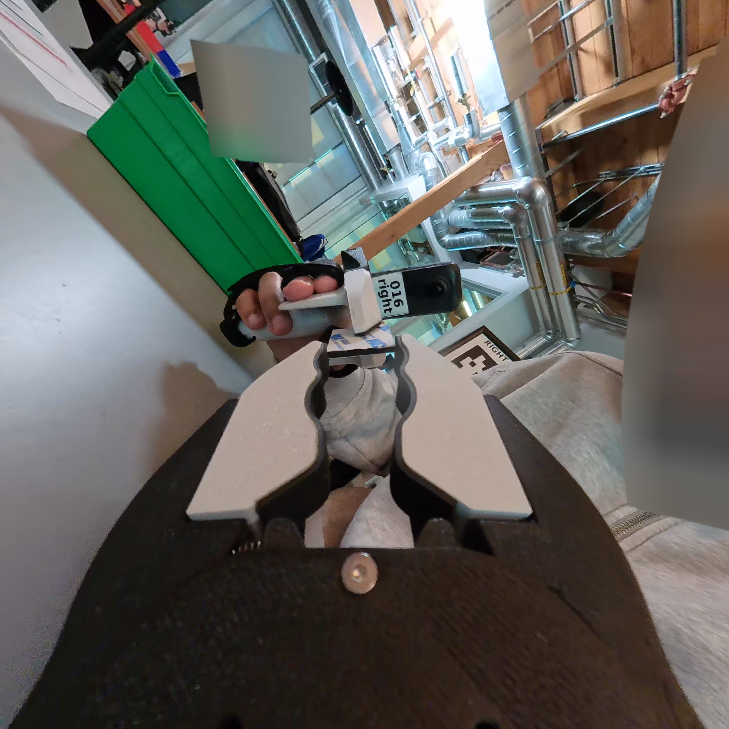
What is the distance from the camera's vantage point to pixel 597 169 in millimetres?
2801

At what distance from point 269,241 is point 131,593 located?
1.243 ft

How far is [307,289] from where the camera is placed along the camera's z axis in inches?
8.27

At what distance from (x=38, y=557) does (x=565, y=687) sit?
0.439ft

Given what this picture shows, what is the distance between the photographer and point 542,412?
306 mm

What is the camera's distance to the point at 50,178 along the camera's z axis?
212 millimetres

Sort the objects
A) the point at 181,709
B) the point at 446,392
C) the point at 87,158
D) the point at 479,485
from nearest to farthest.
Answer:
the point at 181,709 → the point at 479,485 → the point at 446,392 → the point at 87,158

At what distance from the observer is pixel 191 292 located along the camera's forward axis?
0.998 feet

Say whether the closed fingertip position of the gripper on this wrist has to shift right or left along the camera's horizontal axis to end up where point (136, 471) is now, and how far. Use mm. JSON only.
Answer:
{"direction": "left", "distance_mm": 99}

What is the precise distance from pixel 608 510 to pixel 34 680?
12.20 inches

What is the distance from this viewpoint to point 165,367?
7.77 inches

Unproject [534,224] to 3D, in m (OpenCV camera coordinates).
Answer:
(1.362, -1.125, 2.452)

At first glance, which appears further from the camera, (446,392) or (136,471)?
(136,471)

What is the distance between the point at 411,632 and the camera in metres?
0.044

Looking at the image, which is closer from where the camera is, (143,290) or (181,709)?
(181,709)

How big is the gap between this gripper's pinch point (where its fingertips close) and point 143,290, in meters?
0.191

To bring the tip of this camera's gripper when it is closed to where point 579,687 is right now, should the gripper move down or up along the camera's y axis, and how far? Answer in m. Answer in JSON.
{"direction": "down", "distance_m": 0.050}

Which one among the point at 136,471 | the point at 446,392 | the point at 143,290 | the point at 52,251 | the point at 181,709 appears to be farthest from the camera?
the point at 143,290

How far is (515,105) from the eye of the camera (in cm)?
222.5

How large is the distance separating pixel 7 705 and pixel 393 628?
0.100 metres

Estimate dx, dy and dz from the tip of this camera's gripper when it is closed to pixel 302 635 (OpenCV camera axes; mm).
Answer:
(-7, 48, -101)

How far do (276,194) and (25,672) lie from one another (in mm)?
1764

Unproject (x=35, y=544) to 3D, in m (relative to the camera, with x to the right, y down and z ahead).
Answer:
(-0.099, 0.054, 0.092)

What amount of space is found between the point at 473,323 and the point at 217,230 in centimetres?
323.6

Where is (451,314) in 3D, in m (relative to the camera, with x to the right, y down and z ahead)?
(1.417, -0.816, 4.996)

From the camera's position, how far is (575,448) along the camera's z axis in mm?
269

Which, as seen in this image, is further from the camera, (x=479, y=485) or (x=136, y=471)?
(x=136, y=471)
